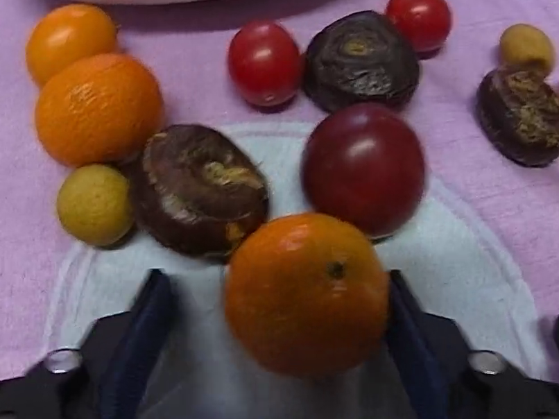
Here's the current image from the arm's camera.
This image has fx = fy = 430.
Q1. If the picture were mirrored top-to-bottom, would the small orange seen at [306, 293] then sit nearer the top edge than the dark red plum?
A1. yes

Q2. Suppose the image is mirrored top-to-bottom; is the dark red plum then positioned lower in it than the small orange seen at [306, 293]?
A2. yes

Q3. Nudging the dark red plum so it sits further from the image's vertical centre line means moving it which way, right or left?
A3. right

